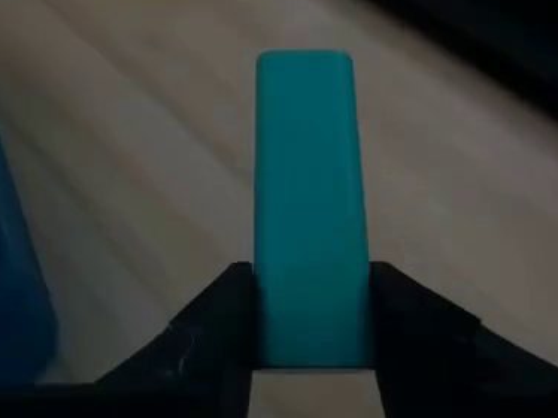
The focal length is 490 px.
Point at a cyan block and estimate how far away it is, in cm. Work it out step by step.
Pixel: (309, 187)
Opposite edges: (256, 210), (363, 208)
Size in pixels = √((363 - 256)² + (210 - 208)²) = 107 px
Real size ≈ 2.3 cm
Depth = focal length · real size / size in pixels = 490 · 2.3 / 107 = 10.5 cm
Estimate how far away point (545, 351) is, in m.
0.170
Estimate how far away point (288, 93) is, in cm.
11.7
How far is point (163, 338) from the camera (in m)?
0.070
